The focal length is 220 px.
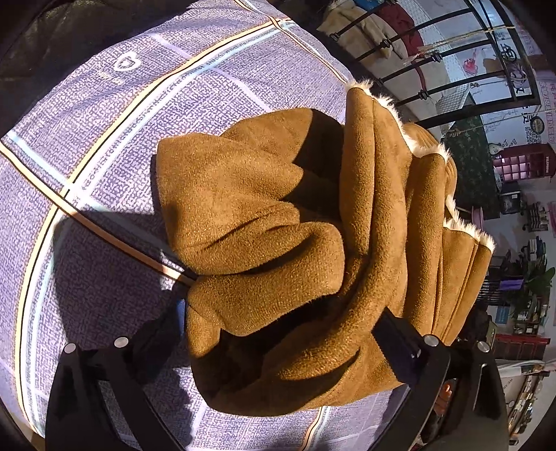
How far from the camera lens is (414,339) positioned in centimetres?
6.3

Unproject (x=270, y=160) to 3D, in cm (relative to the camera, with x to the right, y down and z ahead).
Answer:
(-0.4, -3.6, 11.6)

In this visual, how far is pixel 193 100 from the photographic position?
5.93 inches

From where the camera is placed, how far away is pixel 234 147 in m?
0.11

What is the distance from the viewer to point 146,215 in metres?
0.13

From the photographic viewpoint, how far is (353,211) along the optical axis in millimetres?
94

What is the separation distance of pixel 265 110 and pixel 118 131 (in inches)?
5.32

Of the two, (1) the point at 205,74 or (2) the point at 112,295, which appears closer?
(2) the point at 112,295

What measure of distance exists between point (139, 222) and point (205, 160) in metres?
0.07

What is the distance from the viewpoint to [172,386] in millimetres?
117

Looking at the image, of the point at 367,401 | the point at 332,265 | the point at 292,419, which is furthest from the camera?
the point at 367,401

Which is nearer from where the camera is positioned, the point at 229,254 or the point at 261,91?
the point at 229,254

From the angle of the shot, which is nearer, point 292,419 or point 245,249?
point 245,249

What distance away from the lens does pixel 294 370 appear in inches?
3.05

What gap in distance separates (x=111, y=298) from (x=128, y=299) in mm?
13

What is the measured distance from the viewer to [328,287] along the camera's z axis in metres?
0.08

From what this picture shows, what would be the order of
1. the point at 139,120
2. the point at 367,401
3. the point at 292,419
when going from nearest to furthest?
the point at 139,120 < the point at 292,419 < the point at 367,401

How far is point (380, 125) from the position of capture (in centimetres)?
10.9

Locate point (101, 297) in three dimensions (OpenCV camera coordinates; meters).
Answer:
(-0.119, 0.047, 0.103)

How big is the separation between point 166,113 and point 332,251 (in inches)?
6.31

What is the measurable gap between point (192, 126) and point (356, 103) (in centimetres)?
12.3

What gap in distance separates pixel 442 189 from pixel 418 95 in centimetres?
74.6

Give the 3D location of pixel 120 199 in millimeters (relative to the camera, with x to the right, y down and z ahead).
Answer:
(-108, -19, 118)
